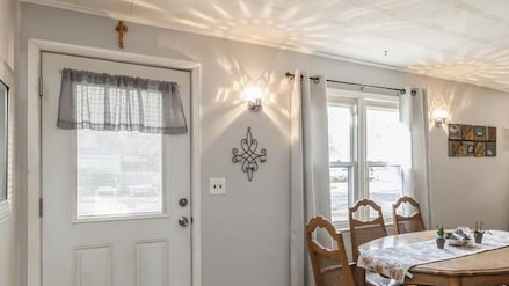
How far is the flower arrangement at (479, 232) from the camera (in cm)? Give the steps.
Edges: (479, 221), (479, 244)
Physical size ≈ 17.1 cm
Size in pixels = 244 - 221 = 23 px
Focal length ≈ 370 px
Distance from the camera = focal length · physical size / size in pixels = 370 · 17.1 / 23 = 275.1 cm
